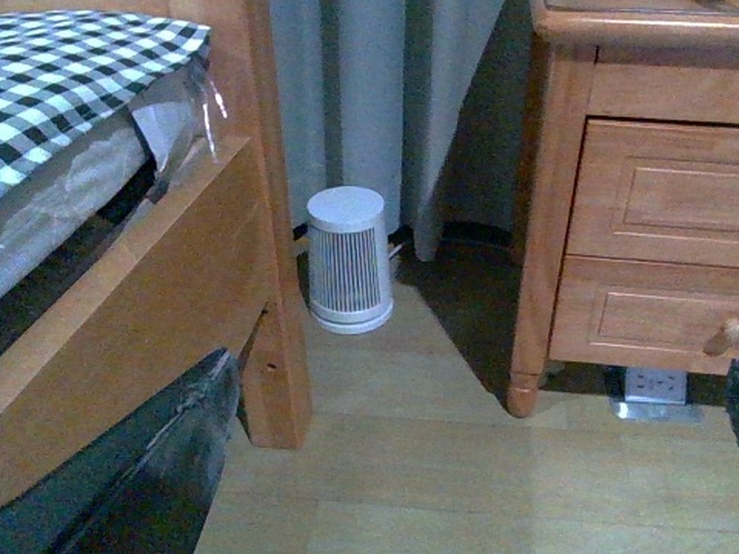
- Estimate the white slatted canister at (347, 262)'s real width, not how big it looks in the image.
- 11.7 cm.
- The checked sheet at (42, 85) and the white slatted canister at (347, 262): which one is nearer to the camera?
- The checked sheet.
- how long the white slatted canister at (347, 262) is?
- 22.1 cm.
